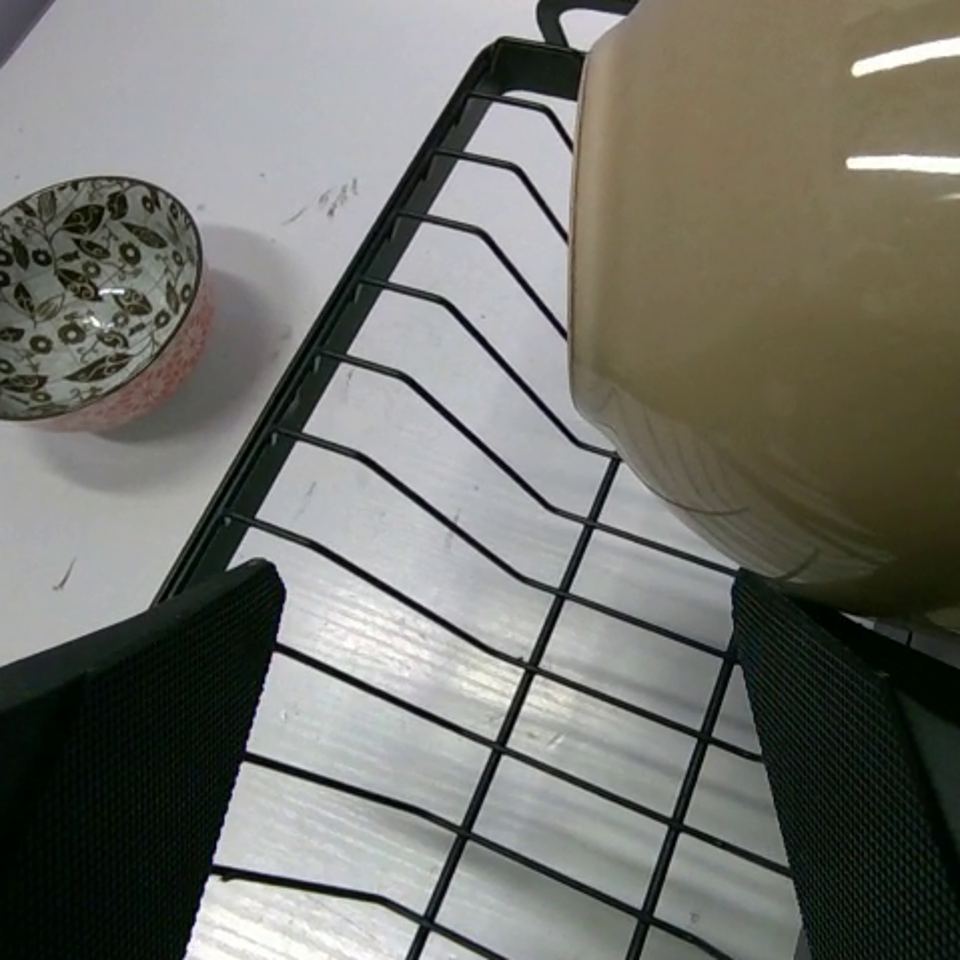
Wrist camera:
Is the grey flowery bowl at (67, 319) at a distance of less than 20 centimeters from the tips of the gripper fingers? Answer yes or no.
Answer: no
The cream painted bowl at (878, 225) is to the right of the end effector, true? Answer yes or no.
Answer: yes
